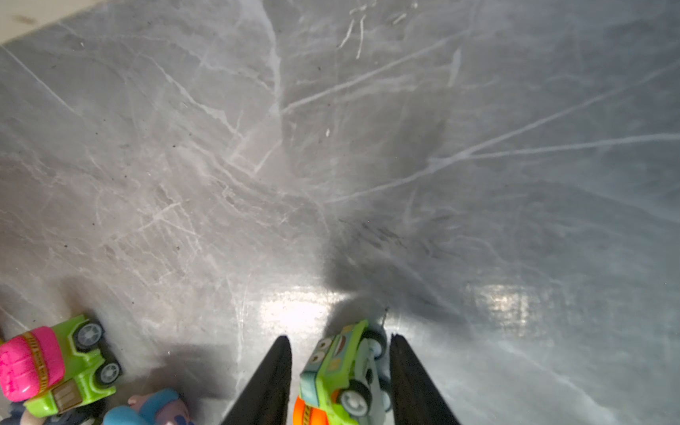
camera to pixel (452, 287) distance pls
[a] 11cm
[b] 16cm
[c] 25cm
a

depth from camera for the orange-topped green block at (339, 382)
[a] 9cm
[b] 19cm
a

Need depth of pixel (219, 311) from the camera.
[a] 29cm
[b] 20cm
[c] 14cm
c

